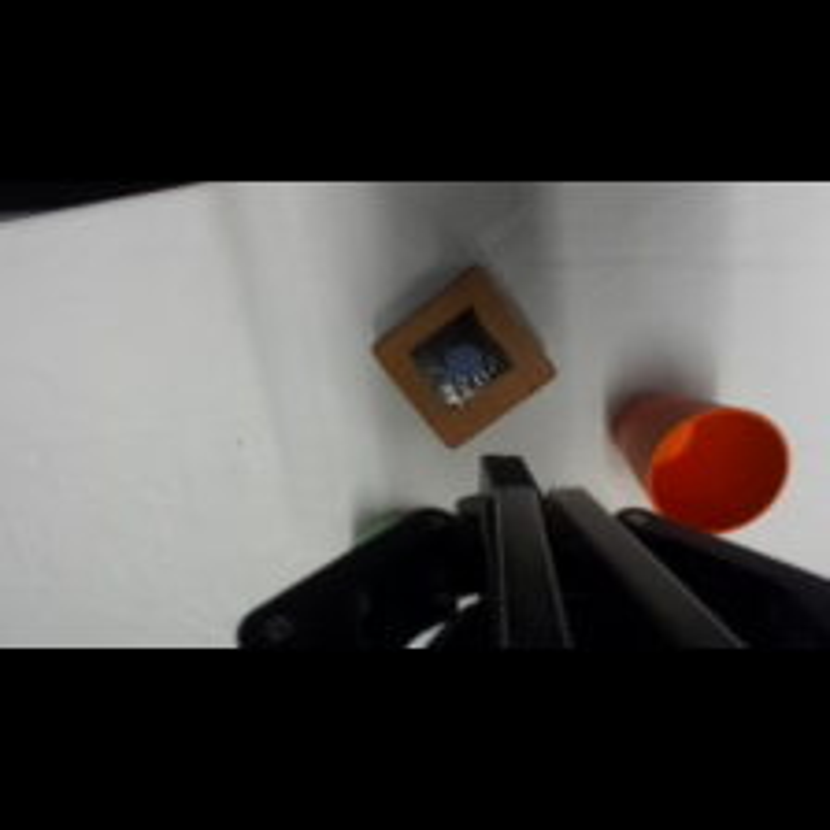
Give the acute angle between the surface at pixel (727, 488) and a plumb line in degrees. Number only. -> 8
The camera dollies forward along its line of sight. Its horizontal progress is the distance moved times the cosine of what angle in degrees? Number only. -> 74
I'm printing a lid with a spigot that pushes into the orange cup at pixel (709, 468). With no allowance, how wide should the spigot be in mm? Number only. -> 77
